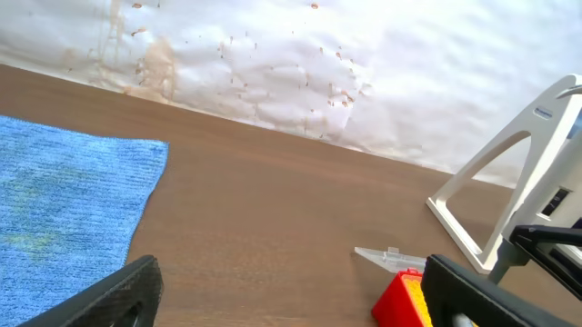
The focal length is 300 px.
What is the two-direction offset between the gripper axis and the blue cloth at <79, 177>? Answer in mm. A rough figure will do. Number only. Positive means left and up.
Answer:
(247, -87)
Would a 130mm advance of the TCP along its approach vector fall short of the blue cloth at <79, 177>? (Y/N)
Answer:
Y.
